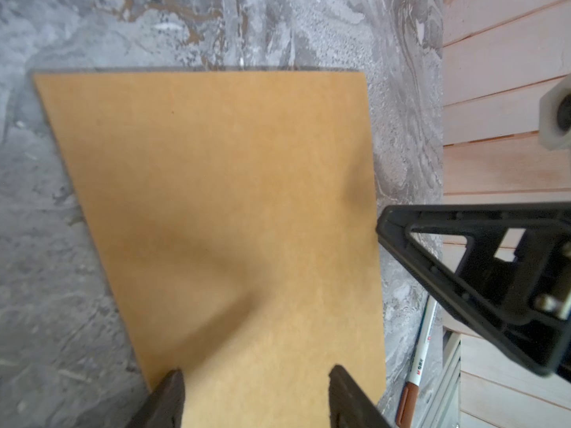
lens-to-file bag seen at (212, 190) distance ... 9.8cm
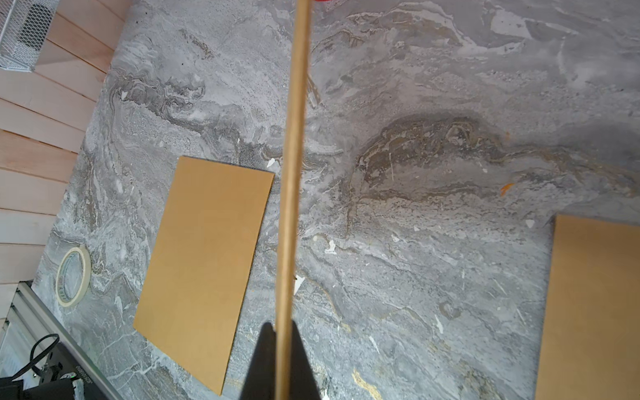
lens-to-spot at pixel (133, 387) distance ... 35.0cm
